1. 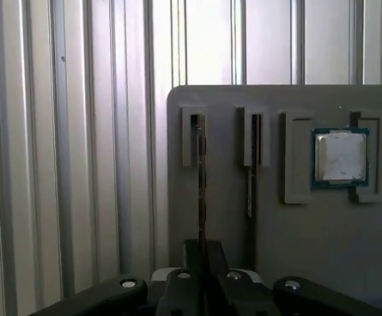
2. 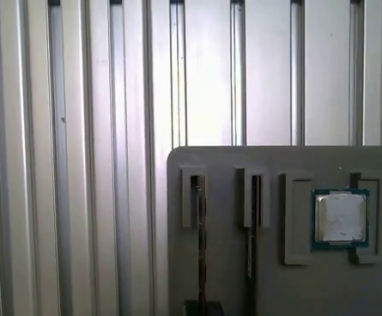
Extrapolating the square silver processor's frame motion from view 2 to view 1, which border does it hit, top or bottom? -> top
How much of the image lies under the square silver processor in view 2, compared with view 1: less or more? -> less
